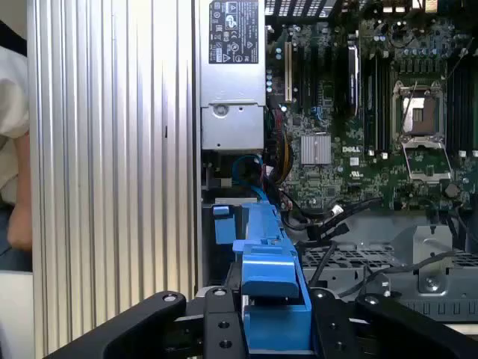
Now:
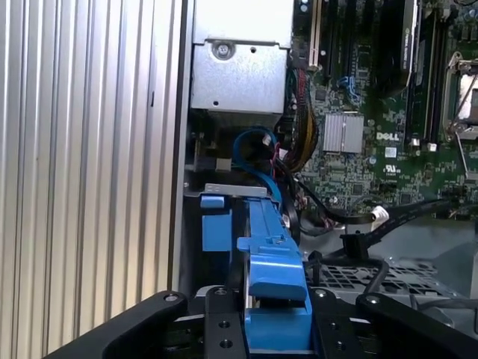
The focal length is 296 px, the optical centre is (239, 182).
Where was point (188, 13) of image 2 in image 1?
[196, 88]
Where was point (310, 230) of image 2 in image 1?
[296, 226]
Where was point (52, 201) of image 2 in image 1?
[93, 218]
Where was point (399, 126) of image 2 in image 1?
[360, 140]
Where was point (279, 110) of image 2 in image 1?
[261, 147]
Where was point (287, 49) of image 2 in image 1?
[263, 105]
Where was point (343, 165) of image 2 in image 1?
[318, 174]
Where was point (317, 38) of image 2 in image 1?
[290, 79]
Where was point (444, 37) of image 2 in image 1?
[387, 70]
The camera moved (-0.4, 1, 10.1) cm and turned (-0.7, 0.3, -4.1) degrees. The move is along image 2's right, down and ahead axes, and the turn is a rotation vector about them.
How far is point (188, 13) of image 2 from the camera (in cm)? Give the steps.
In image 1: (196, 88)
Lens distortion: small
With the camera's turn undone = (196, 88) rotated by (0.7, -0.3, 4.1) degrees = (201, 81)
Parallax in y = 81 - 13 = 68 px
Pixels from centre = 81 - 182 = -101 px
Depth = (focal length × move down - pixels from centre × move ahead) / parallax = (296 × 1 - (-101) × 10.1) / 68 = (296 - (-1020.1)) / 68 = 1316.1 / 68 = 19.4 cm
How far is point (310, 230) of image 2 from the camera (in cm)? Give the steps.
In image 1: (296, 226)
Lens distortion: small
With the camera's turn undone = (296, 226) rotated by (0.7, -0.3, 4.1) degrees = (291, 226)
Parallax in x = 291 - 310 = -19 px
Pixels from centre = 291 - 239 = 52 px
Depth = (focal length × move right - pixels from centre × move ahead) / parallax = (296 × (-0.4) - 52 × 10.1) / (-19) = (-118.4 - 525.2) / (-19) = -643.6 / (-19) = 33.9 cm
